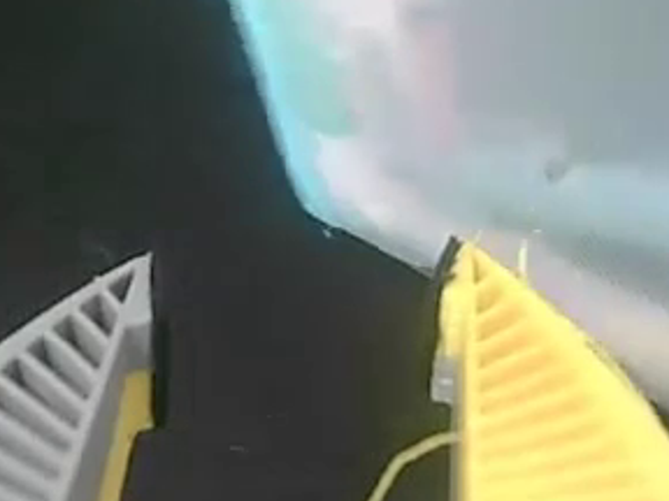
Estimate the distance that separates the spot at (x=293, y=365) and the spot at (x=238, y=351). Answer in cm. around 1.4 cm
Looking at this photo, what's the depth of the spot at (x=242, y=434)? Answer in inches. around 9.9 in
